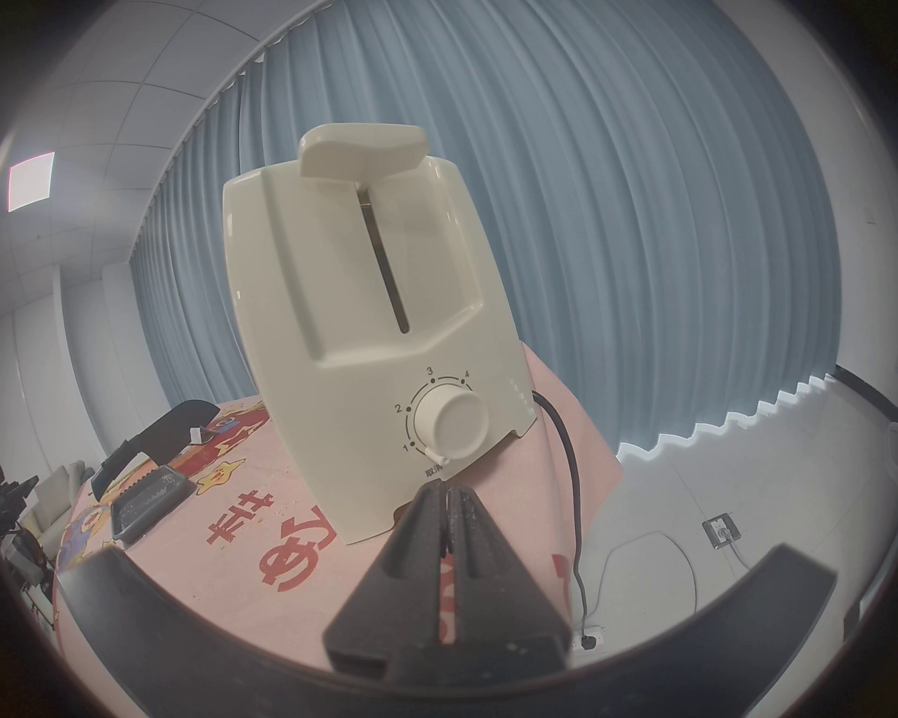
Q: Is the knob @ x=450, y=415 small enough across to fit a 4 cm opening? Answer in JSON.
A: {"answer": true}
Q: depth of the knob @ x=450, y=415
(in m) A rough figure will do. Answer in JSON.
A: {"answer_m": 0.09}
